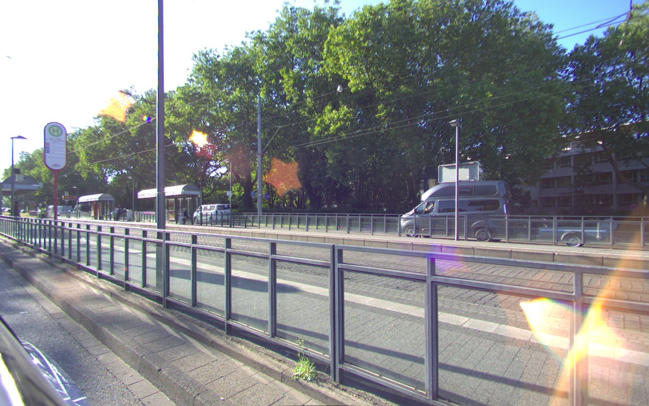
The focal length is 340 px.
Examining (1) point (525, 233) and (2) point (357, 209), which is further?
(2) point (357, 209)

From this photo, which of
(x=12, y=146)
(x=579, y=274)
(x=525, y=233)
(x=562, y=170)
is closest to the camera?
(x=579, y=274)

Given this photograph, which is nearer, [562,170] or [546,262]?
[546,262]

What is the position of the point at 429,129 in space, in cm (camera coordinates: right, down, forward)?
(854, -548, 2618)

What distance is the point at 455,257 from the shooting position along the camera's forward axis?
413 inches

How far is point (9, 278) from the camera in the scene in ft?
24.4

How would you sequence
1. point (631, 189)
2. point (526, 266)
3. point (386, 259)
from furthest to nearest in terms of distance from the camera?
point (631, 189), point (386, 259), point (526, 266)

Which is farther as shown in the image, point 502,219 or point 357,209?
point 357,209

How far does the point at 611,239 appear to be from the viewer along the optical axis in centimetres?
1021

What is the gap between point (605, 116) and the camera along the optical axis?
114 feet

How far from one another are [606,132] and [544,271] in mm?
35355

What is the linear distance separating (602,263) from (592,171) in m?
49.7

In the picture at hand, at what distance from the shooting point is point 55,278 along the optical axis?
21.9 feet

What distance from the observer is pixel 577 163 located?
48.1 m

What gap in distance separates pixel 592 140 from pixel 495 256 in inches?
1432

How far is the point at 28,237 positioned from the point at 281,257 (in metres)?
8.18

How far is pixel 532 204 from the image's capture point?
1372 centimetres

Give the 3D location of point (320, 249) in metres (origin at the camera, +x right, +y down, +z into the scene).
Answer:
(0.03, 1.78, 13.01)

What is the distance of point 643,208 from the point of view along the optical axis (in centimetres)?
4422

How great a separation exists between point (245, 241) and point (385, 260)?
850 centimetres

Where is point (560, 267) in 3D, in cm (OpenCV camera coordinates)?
(612, 162, 857)

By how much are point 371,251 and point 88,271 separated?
8311 millimetres

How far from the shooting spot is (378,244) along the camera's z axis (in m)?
12.3
